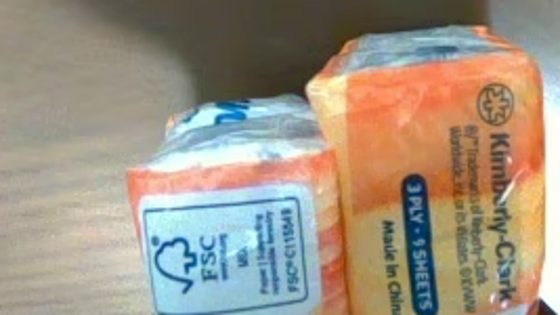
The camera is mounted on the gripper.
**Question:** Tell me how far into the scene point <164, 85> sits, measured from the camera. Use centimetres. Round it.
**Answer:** 13 centimetres

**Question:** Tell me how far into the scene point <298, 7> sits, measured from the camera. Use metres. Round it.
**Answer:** 0.12 metres

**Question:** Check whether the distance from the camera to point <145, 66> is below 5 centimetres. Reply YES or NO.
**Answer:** NO

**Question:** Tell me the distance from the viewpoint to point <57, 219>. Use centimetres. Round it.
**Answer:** 14 centimetres

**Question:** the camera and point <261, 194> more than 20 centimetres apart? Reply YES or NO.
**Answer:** NO

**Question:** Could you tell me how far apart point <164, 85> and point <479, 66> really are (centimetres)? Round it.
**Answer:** 7 centimetres

